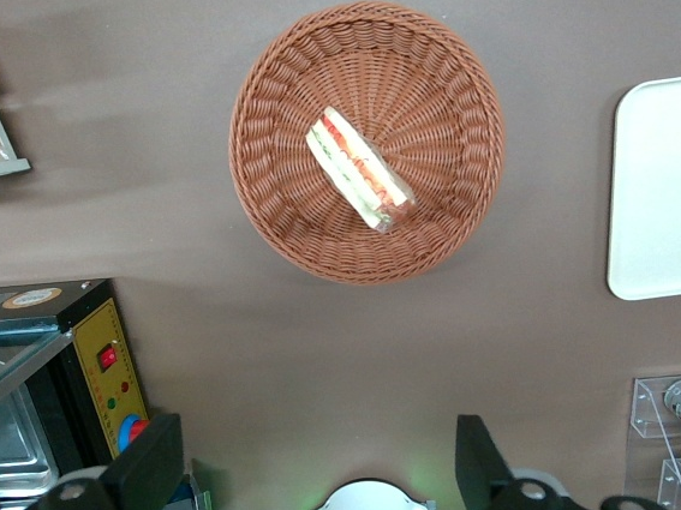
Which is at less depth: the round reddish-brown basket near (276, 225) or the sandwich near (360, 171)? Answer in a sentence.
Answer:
The closer one is the sandwich.
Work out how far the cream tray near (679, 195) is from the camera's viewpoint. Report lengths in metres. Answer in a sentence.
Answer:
The cream tray near (679, 195) sits about 0.550 m away.
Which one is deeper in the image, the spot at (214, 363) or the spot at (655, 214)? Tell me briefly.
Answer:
Probably the spot at (214, 363).
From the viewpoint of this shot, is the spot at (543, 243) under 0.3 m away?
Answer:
no
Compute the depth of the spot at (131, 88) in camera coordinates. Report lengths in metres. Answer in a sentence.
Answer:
The camera is 0.545 m from the spot at (131, 88).
